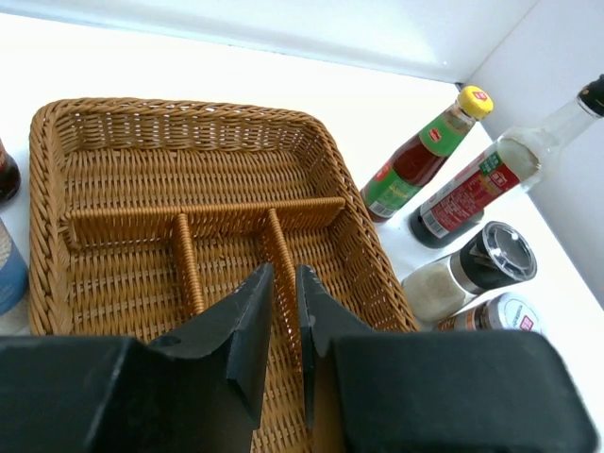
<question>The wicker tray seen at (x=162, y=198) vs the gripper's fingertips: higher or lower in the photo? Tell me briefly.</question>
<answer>In the photo, the wicker tray seen at (x=162, y=198) appears higher than the gripper's fingertips.</answer>
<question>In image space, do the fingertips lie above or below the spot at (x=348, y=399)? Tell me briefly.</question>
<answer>In the picture, the fingertips are above the spot at (x=348, y=399).</answer>
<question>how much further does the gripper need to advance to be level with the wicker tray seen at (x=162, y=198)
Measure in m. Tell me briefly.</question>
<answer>Roughly 0.178 m.</answer>
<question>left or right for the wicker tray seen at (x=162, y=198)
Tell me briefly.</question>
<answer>Left, I think.</answer>
